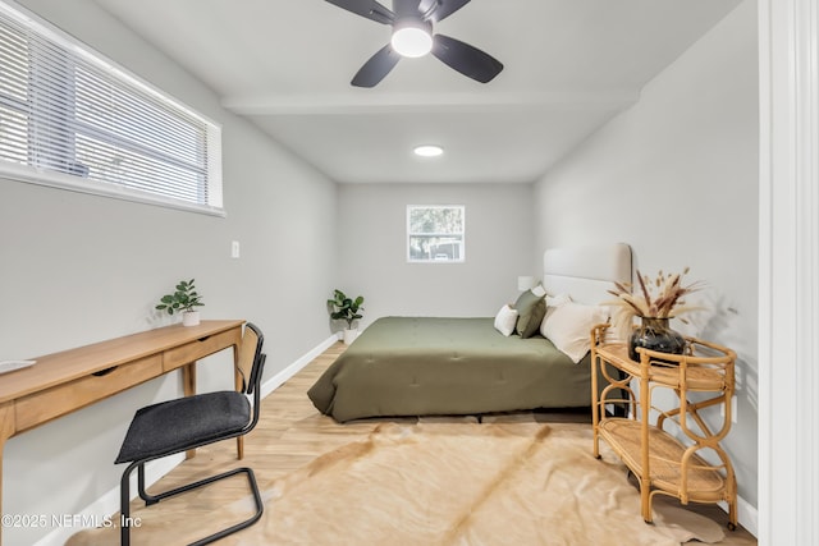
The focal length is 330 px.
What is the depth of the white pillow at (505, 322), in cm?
306.8
